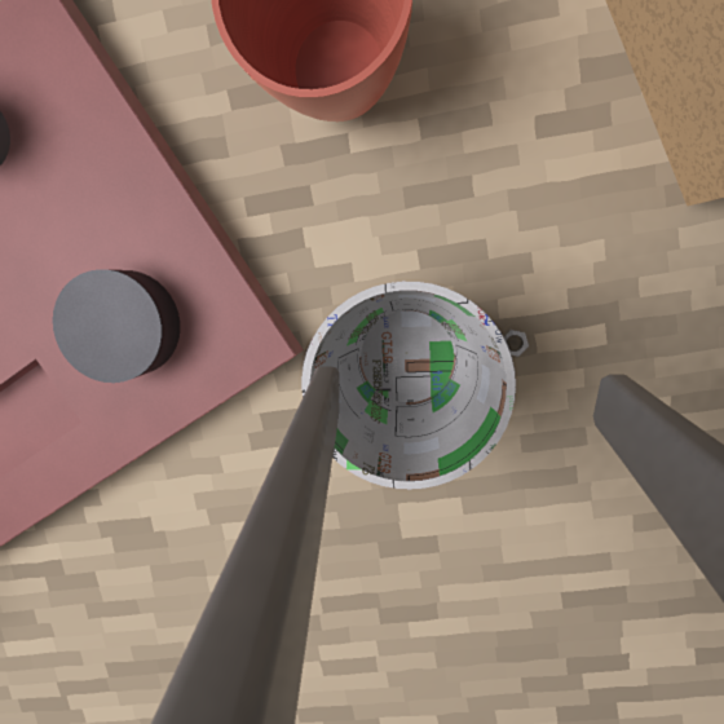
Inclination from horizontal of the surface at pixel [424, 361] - 0 degrees
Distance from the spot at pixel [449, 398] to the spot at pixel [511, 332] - 4cm
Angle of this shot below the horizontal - 79 degrees
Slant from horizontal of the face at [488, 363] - 81 degrees
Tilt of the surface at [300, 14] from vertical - 14 degrees
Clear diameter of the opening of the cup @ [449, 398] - 6cm
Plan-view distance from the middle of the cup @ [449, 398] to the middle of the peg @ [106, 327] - 11cm
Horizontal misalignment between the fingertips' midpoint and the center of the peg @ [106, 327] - 13cm
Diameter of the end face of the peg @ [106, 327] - 4cm
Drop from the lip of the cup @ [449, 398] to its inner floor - 6cm
